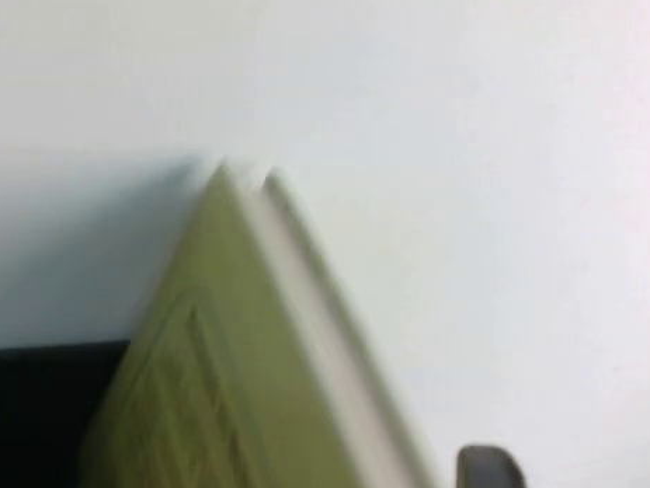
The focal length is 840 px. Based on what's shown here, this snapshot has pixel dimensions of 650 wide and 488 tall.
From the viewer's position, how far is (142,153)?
0.254m

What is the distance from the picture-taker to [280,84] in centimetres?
25.7

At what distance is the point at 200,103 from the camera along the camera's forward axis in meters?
0.251

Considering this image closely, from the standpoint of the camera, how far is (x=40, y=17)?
21.4cm

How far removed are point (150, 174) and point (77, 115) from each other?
0.102 feet

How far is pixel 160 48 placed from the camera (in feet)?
0.770

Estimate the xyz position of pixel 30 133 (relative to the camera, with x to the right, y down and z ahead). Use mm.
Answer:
(-81, -30, 234)

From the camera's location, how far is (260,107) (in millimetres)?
259

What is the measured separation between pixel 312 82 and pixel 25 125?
8.4 centimetres

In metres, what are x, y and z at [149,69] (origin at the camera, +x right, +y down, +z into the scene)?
(-0.049, -0.048, 0.237)

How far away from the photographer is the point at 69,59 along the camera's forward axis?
0.225 meters

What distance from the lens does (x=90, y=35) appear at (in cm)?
22.3

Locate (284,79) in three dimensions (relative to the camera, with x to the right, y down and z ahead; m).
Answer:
(-0.012, -0.050, 0.257)

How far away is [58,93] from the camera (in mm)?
230
